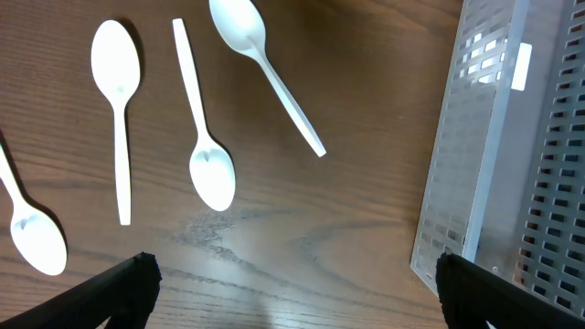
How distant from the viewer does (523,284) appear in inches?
11.22

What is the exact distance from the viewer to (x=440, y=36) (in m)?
0.28

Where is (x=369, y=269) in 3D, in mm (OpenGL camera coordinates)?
(72, -100, -286)

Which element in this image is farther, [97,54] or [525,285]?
[525,285]

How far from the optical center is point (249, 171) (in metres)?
0.27

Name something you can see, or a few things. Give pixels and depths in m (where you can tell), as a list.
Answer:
- clear container (512, 155)
- spoons (211, 174): 0.261 m

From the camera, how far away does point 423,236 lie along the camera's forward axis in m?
0.28

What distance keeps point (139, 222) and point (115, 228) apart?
0.068 ft

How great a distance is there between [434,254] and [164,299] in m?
0.24

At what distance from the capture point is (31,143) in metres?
0.24

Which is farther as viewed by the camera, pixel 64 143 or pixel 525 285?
pixel 525 285

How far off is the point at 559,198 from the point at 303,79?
250 millimetres

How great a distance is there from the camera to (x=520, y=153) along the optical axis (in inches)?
11.48

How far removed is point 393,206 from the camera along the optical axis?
0.28 m

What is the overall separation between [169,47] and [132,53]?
0.03 m

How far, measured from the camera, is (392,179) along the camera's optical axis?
28.2 centimetres

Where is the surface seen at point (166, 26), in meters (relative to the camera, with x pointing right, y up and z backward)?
(-0.109, 0.118, -0.251)
